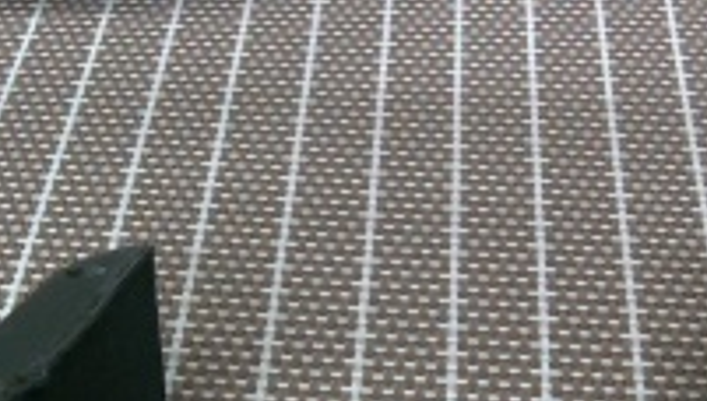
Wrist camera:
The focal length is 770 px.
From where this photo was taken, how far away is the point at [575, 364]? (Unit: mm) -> Around 105 mm
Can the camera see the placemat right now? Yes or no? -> Yes
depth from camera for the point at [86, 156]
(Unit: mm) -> Around 127 mm
